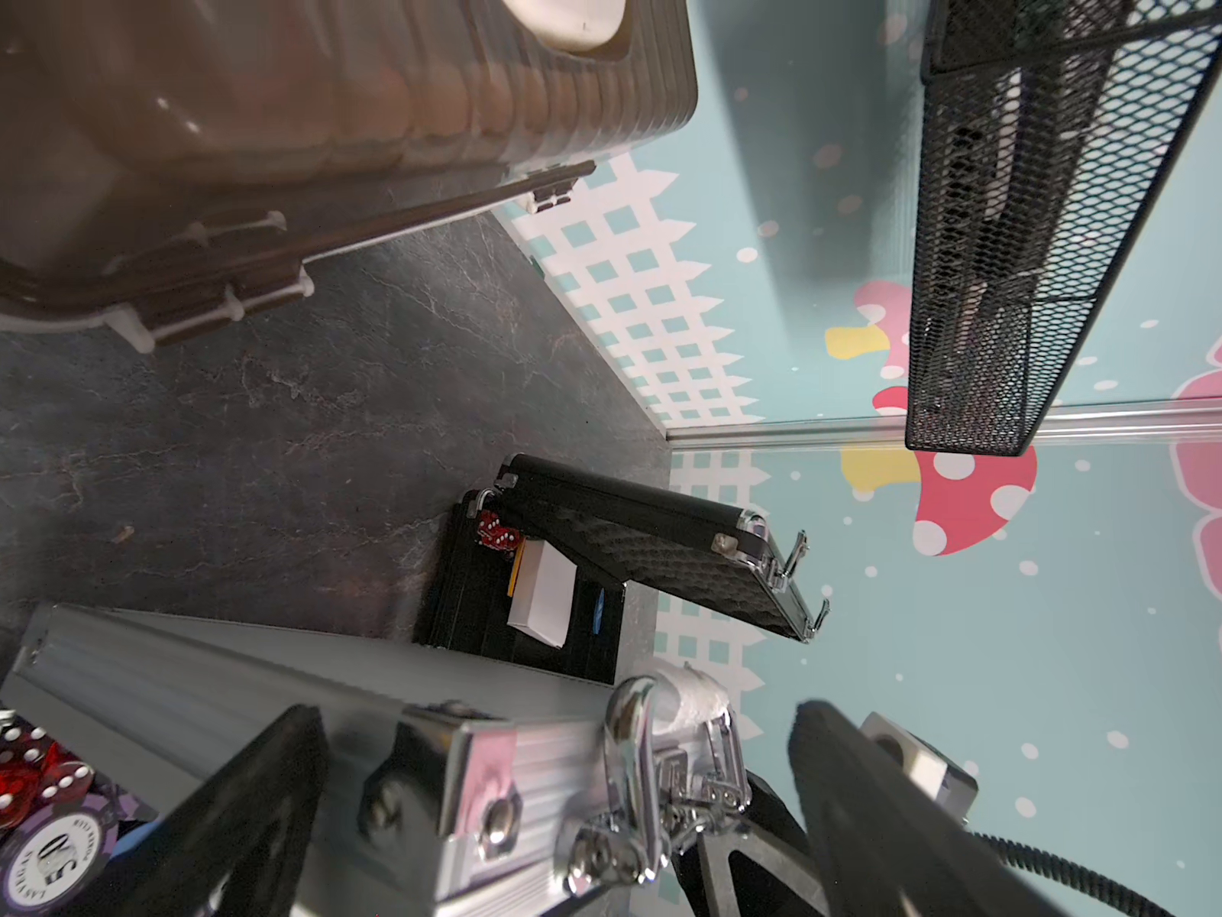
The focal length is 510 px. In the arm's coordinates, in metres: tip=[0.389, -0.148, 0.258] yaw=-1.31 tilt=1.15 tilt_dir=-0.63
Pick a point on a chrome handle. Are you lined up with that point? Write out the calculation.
Chrome handle: at (635, 763)
Going straight down, the gripper lands at: (525, 726)
Offset right in the image ≈ 0.032 m
Offset up in the image ≈ -0.015 m
Image right, in the arm's axes = (cos(yaw), sin(yaw)) = (cos(-1.31), sin(-1.31)) = (0.258, -0.966)
Image up, in the arm's axes = (-sin(yaw), cos(yaw)) = (0.966, 0.258)
Move = offset right × image right + offset up × image up = 0.032 × (0.258, -0.966) + (-0.015) × (0.966, 0.258) = (-0.006, -0.035) m
Goal = tip + move = (0.389, -0.148) + (-0.006, -0.035) = (0.383, -0.183) m
Length of the move = √((-0.006)² + (-0.035)²) = 0.036 m
Lined up (within 0.02 m)? 0.036 ≥ 0.02, so no
